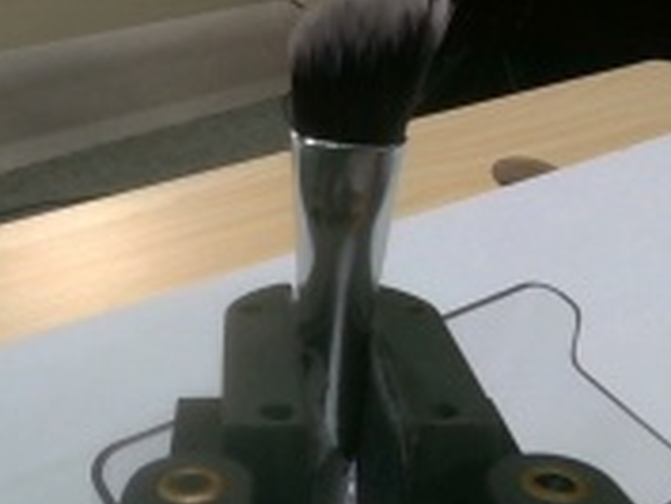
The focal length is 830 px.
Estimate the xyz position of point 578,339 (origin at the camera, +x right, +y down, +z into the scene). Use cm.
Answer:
(10.2, 3.8, 36.3)

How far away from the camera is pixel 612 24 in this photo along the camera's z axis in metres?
1.365

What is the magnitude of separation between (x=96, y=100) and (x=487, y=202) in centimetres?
146.4

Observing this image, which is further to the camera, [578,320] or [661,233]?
[661,233]

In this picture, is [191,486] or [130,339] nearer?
[191,486]

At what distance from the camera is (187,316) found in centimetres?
33.1

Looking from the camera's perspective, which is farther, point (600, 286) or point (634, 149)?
point (634, 149)

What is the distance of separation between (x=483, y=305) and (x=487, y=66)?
1.291 m

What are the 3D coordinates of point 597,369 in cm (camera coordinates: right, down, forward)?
(10.7, 4.9, 35.0)

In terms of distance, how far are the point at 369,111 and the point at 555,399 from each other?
0.902ft

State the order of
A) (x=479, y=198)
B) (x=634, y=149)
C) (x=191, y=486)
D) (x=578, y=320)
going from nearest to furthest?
1. (x=191, y=486)
2. (x=578, y=320)
3. (x=479, y=198)
4. (x=634, y=149)

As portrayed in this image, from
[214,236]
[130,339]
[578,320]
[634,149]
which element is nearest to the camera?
[130,339]

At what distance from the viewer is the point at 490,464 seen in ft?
0.250

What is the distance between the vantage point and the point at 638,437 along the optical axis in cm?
32.3

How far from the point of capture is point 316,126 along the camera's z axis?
0.262ft

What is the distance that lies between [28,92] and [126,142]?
22.5 cm

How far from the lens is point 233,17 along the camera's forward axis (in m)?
1.930

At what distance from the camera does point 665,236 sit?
44.0cm

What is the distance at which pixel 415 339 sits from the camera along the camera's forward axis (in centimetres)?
9.2

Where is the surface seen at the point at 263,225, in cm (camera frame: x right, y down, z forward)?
(-3.8, -1.3, 42.6)

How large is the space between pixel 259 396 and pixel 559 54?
1.486 meters

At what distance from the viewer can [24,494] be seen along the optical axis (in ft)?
0.824

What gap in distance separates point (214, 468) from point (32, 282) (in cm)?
31.8
